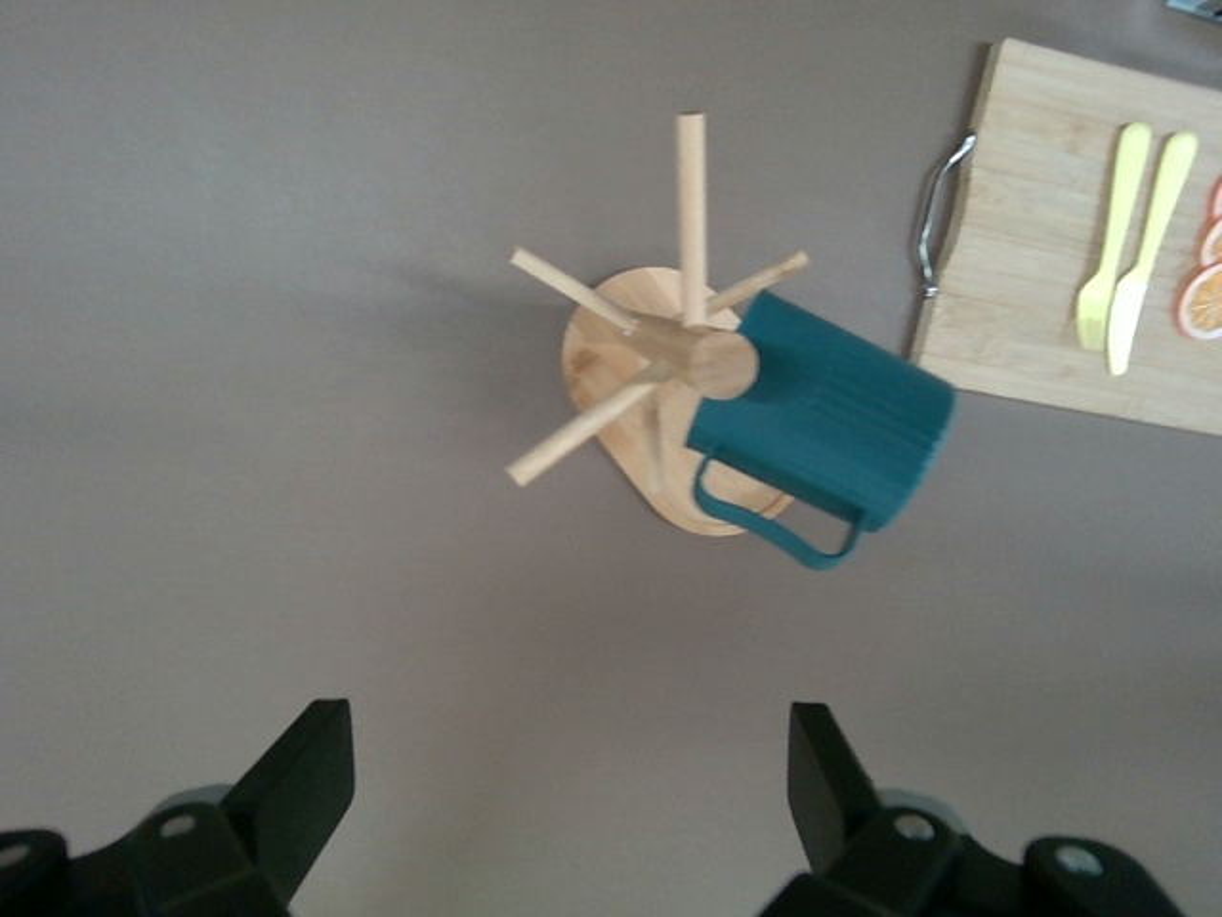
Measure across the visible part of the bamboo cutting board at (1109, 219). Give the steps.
Physical size ≈ 23.8 cm
Endpoints: (1063, 405), (1146, 75)
Size in pixels = sqrt((1146 - 1063)^2 + (405 - 75)^2) = 340 px
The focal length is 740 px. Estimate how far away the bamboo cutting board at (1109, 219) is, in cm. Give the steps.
Depth = focal length * physical size / size in pixels = 740 * 23.8 / 340 = 51.8 cm
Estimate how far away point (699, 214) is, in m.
0.27
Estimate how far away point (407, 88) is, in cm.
49.0
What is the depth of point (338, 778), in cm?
14.6
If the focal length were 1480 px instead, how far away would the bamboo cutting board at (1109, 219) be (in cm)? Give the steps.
Depth = focal length * physical size / size in pixels = 1480 * 23.8 / 340 = 103.6 cm
